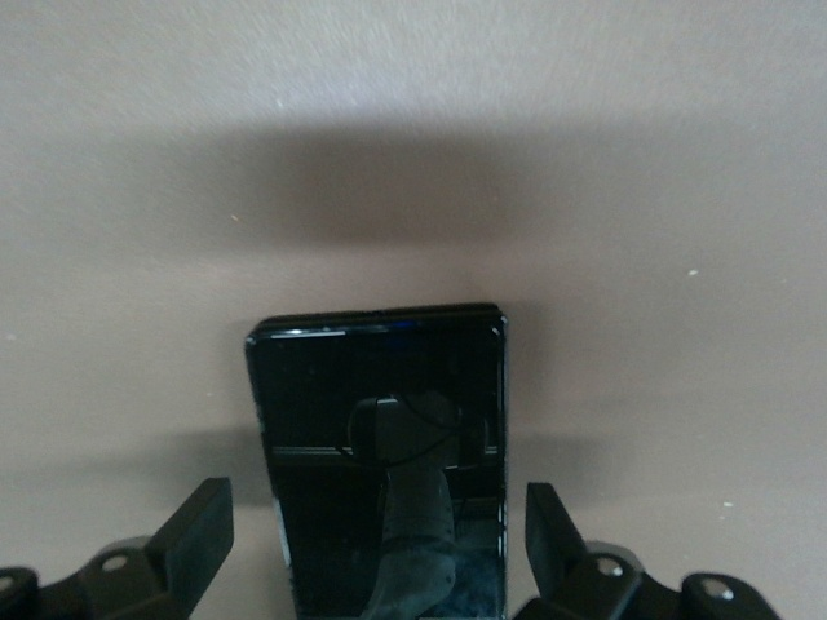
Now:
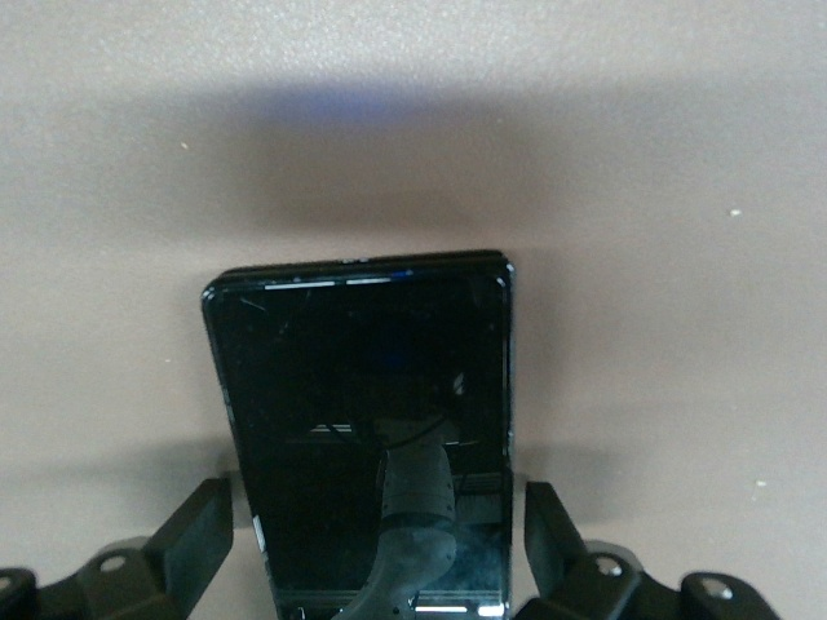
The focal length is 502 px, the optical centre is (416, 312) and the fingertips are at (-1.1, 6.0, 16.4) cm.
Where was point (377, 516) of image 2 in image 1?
[379, 538]
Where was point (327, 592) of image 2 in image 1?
[341, 606]
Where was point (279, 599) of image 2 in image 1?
[300, 608]
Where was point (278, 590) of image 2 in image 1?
[299, 600]
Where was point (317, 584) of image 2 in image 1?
[334, 594]
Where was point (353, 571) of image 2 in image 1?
[365, 585]
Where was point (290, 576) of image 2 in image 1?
[310, 584]
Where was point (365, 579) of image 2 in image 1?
[367, 600]
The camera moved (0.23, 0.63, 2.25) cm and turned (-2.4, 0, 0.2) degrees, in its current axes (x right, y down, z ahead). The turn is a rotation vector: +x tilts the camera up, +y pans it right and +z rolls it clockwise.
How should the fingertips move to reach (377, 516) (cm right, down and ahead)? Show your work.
Same point in image 1: (379, 538)
Lens distortion: small
With the camera's turn undone = (379, 538) rotated by (2.4, 0, -0.2) degrees = (380, 513)
Disparity in x = 380 - 377 = 3 px, too small to triangulate
Depth ≈ 13.6 cm
Right of the camera = (x - centre x) × depth / focal length = (377 - 416) × 13.6 / 502 = -1.1 cm
Down from the camera = (y - centre y) × depth / focal length = (516 - 312) × 13.6 / 502 = 5.5 cm
Offset = (right, down, depth) - fingertips = (-1.1, 5.5, 13.6) - (-1.1, 6.0, 16.4) = (0.0, -0.5, -2.8) cm
Between the fingers? maybe
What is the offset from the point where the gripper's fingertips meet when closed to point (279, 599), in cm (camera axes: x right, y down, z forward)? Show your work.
Same point in image 1: (300, 608)
Lens distortion: small
With the camera's turn undone = (300, 608) rotated by (2.4, 0, -0.2) degrees = (304, 581)
Disparity in x = 304 - 279 = 25 px
Pixels from centre = 304 - 416 = -112 px
Depth = (focal length × move right - pixels from centre × move ahead) / disparity = (502 × 0.23 - (-112) × 2.25) / 25 = (115.46 - (-252)) / 25 = 367.46 / 25 = 14.7 cm
Right of the camera = (x - centre x) × depth / focal length = (279 - 416) × 14.7 / 502 = -4.0 cm
Down from the camera = (y - centre y) × depth / focal length = (599 - 312) × 14.7 / 502 = 8.4 cm
Offset = (right, down, depth) - fingertips = (-4.0, 8.4, 14.7) - (-1.1, 6.0, 16.4) = (-2.9, 2.4, -1.7) cm
Between the fingers? no
